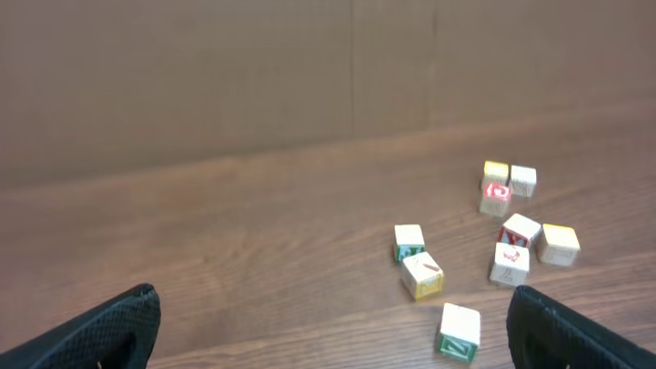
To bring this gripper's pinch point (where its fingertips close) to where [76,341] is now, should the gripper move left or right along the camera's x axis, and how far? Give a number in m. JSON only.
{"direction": "left", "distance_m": 0.047}

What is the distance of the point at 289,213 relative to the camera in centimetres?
45.7

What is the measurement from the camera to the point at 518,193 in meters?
0.450

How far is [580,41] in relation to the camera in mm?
616

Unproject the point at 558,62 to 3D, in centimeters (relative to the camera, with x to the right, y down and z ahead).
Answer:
(43.8, -23.5, 63.0)

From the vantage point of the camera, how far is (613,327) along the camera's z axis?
0.295m

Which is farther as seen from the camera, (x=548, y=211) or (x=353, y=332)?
(x=548, y=211)

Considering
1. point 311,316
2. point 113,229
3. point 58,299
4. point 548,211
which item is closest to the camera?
point 311,316

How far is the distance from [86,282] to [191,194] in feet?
0.582

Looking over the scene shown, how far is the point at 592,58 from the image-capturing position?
63.9cm

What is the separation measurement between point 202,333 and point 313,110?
15.77 inches

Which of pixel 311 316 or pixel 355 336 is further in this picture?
pixel 311 316

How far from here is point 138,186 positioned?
541 mm

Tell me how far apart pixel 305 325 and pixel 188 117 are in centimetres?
41.1

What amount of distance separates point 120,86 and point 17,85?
142 mm

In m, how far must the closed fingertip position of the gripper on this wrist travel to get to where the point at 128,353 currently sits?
0.049

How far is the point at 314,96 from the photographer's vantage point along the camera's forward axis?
58.1cm

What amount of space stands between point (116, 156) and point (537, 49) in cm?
78.3

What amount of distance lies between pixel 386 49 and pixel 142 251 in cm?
47.7

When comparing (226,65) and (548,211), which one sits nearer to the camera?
(548,211)

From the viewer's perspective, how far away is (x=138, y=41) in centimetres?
49.2

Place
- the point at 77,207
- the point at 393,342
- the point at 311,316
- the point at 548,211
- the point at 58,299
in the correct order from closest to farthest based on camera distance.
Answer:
the point at 393,342, the point at 311,316, the point at 58,299, the point at 548,211, the point at 77,207

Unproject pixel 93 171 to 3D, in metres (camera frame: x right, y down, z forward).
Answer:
(-0.417, -0.024, 0.585)

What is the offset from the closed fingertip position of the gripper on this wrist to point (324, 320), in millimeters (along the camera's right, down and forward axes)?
(-3, 97, 226)

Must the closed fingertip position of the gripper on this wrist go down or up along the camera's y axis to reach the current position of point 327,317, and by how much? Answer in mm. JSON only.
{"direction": "down", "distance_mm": 94}

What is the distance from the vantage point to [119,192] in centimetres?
53.0

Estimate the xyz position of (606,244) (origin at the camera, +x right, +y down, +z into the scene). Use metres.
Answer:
(0.314, 0.067, 0.373)
